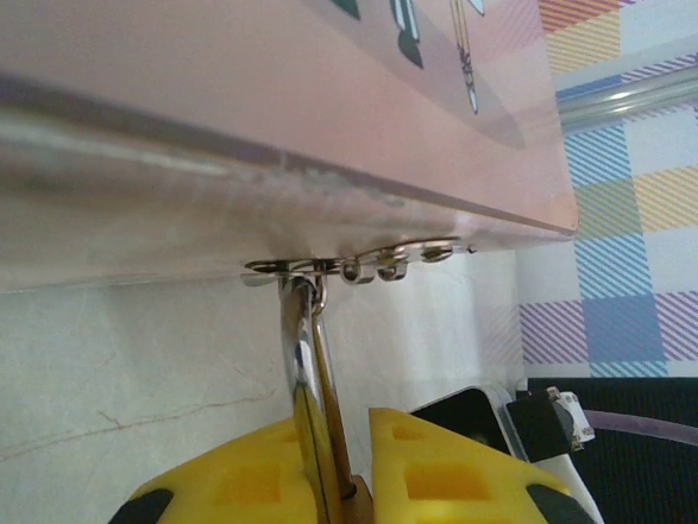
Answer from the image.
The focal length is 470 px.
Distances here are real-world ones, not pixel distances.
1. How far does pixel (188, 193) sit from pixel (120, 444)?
9.7 cm
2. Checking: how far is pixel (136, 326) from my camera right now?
12.2 cm
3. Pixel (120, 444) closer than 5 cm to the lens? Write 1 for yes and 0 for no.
0
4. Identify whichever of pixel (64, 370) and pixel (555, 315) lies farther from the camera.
Pixel (555, 315)
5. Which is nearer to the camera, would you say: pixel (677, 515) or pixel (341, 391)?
Pixel (341, 391)
